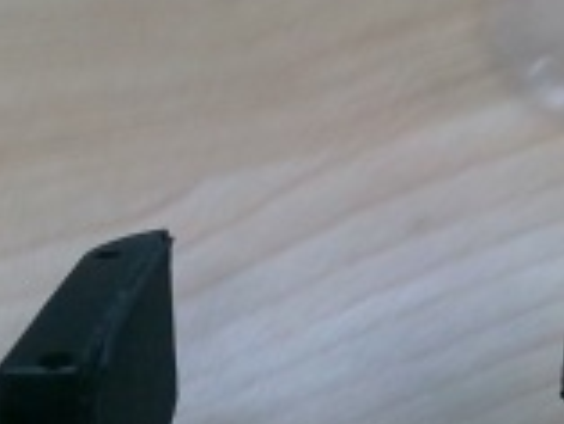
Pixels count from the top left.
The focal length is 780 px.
distance from camera to point (282, 52), in mm?
Roughly 164 mm.
Find the depth of point (217, 346). Give it in mm.
About 126 mm.
Which of these two is further from the camera: point (192, 159), point (486, 407)?
Point (192, 159).
Can you tell how much farther the camera is from point (1, 199) than from point (285, 397), in mm?
Approximately 22 mm.
what depth is point (400, 415) at
Give it in mm.
It's about 119 mm away.
